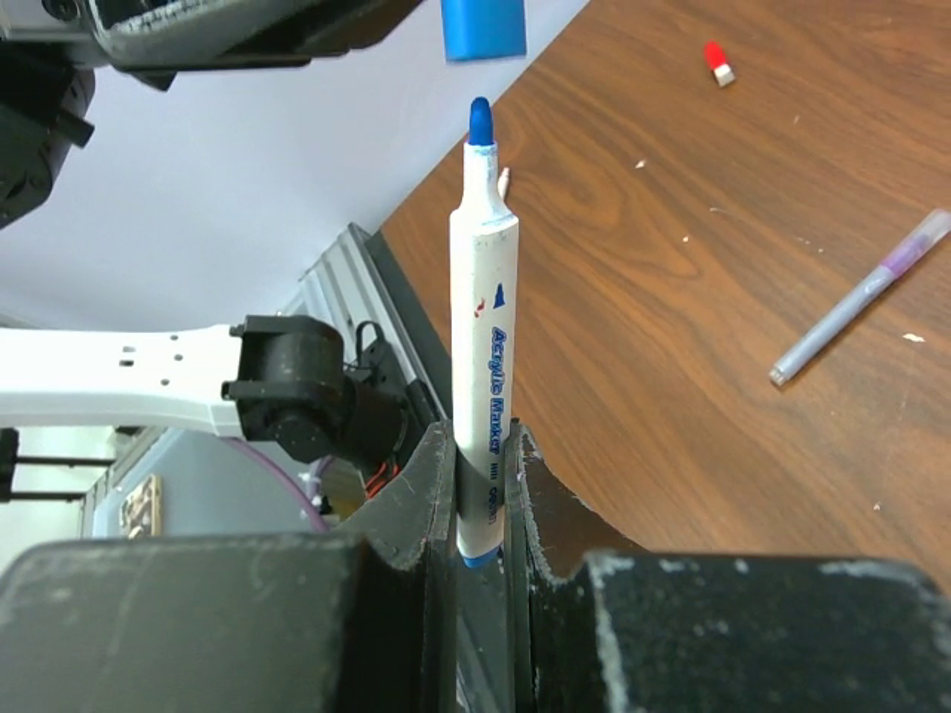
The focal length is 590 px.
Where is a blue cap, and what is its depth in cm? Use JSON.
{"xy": [482, 27], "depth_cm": 8.3}
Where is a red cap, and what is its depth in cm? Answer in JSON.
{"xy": [718, 63], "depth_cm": 42.8}
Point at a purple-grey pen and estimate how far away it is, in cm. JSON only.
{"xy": [862, 299], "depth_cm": 30.5}
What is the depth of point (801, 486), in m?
0.298
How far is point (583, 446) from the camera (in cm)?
38.5
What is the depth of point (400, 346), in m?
0.537
